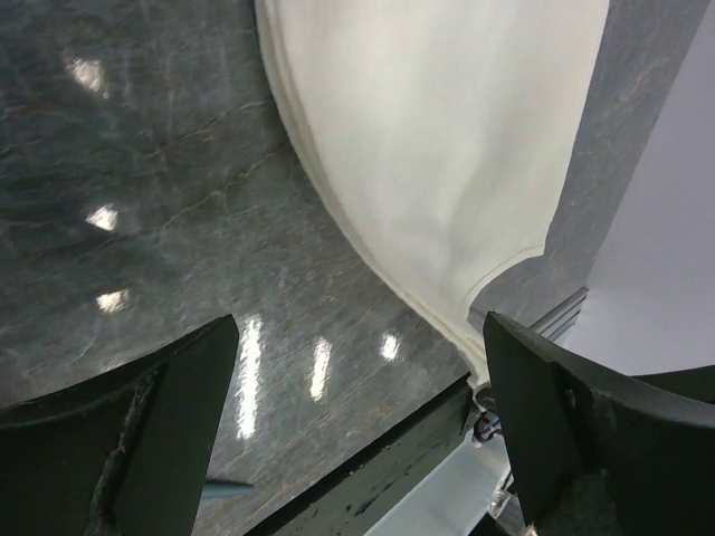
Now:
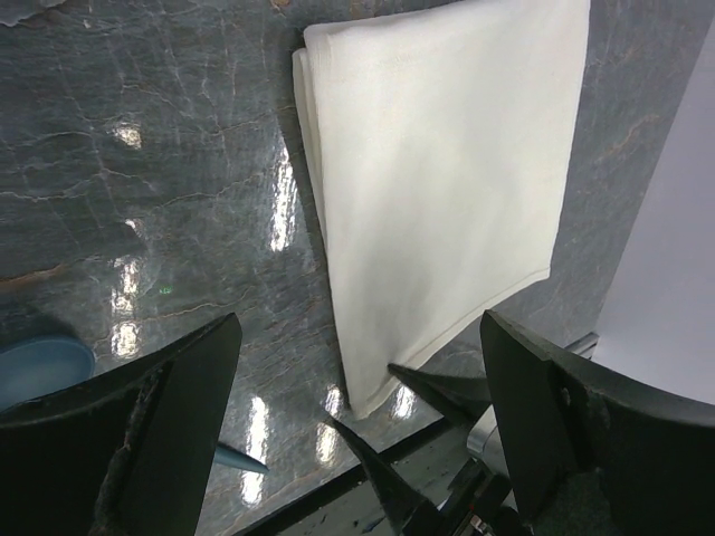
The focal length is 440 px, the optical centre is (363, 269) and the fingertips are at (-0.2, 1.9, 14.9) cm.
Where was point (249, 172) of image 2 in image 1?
[203, 192]
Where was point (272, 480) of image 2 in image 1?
[259, 495]
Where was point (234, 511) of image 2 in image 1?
[221, 532]
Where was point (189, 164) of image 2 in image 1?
[120, 196]
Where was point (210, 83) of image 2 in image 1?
[136, 89]
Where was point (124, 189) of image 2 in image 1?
[33, 241]
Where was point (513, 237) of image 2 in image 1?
[515, 208]
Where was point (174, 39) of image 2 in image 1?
[74, 35]
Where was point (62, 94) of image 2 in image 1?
out of view
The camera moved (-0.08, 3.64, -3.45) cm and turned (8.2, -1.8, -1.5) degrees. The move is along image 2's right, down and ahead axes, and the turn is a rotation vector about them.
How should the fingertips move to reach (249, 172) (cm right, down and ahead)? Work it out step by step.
In image 1: (203, 192)
Lens distortion: small
Without the rotation = (203, 192) rotated by (-8.2, 1.8, 1.5) degrees = (222, 252)
Shift in y = 252 - 172 = 80 px
Pixels from centre = 252 - 269 = -17 px
Depth = (focal length × move down - pixels from centre × move ahead) / shift = (440 × 3.64 - (-17) × (-3.45)) / 80 = (1601.6 - 58.65) / 80 = 1542.95 / 80 = 19.3 cm
Right of the camera = (x - centre x) × depth / focal length = (249 - 363) × 19.3 / 440 = -5.0 cm
Down from the camera = (y - centre y) × depth / focal length = (172 - 269) × 19.3 / 440 = -4.3 cm
Offset = (right, down, depth) - fingertips = (-5.0, -4.3, 19.3) - (-0.2, 1.9, 14.9) = (-4.8, -6.2, 4.4) cm
Between the fingers? no
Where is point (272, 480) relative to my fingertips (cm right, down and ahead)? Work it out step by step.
In image 1: (259, 495)
Lens distortion: small
Without the rotation = (259, 495) rotated by (-8.2, 1.8, 1.5) degrees = (258, 576)
Shift in y = 576 - 480 = 96 px
Pixels from centre = 576 - 269 = 307 px
Depth = (focal length × move down - pixels from centre × move ahead) / shift = (440 × 3.64 - 307 × (-3.45)) / 96 = (1601.6 - (-1059.15)) / 96 = 2660.75 / 96 = 27.7 cm
Right of the camera = (x - centre x) × depth / focal length = (272 - 363) × 27.7 / 440 = -5.7 cm
Down from the camera = (y - centre y) × depth / focal length = (480 - 269) × 27.7 / 440 = 13.3 cm
Offset = (right, down, depth) - fingertips = (-5.7, 13.3, 27.7) - (-0.2, 1.9, 14.9) = (-5.5, 11.4, 12.8) cm
Between the fingers? no
